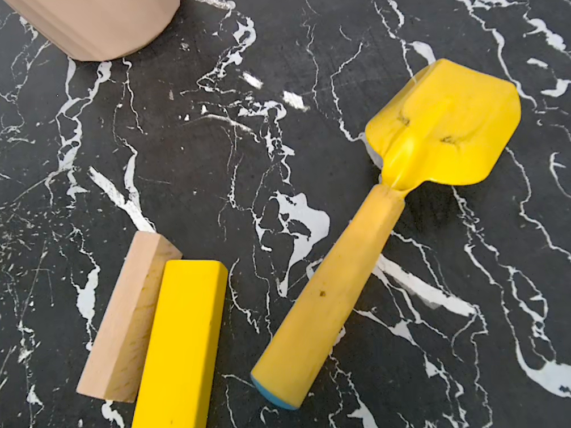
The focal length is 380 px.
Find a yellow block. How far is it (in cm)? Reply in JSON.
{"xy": [178, 373], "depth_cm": 17.5}
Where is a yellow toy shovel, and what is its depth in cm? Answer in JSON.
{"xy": [439, 134], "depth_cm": 18.1}
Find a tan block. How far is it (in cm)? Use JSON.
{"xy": [110, 380], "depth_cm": 17.0}
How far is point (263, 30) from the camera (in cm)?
26.8
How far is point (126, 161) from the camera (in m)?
0.24
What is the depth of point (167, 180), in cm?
23.4
